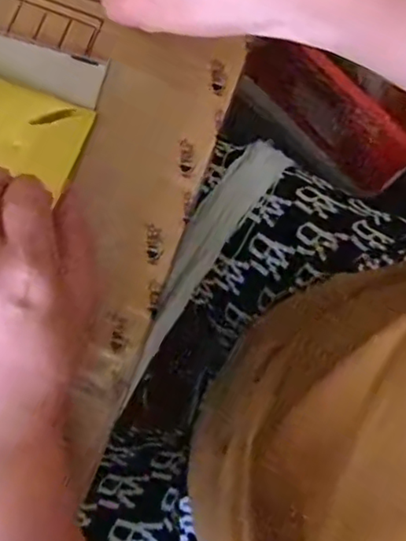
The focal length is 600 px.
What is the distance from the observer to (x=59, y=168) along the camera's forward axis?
316mm

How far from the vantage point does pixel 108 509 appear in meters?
0.512

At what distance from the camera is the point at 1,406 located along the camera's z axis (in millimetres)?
249

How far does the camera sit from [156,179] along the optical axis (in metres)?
0.330

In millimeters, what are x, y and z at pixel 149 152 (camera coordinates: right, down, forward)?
(-30, -66, 330)

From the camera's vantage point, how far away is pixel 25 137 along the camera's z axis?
315mm

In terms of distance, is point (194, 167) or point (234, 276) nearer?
point (194, 167)

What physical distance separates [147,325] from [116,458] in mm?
261

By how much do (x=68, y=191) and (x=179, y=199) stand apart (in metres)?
0.061

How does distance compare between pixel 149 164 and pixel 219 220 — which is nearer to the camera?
pixel 149 164

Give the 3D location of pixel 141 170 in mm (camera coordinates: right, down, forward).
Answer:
(-35, -56, 328)

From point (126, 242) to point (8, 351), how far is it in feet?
0.318

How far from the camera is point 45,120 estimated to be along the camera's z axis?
1.042ft

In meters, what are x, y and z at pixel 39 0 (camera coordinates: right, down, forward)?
(-0.094, -0.156, 0.332)

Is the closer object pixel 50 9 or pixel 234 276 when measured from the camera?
pixel 50 9

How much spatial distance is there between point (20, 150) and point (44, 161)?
1.4 centimetres

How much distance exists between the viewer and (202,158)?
0.336m

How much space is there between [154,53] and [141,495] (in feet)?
1.172

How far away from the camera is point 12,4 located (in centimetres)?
32.9

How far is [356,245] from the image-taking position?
0.525 meters

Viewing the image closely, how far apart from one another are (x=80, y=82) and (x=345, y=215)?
0.301 meters
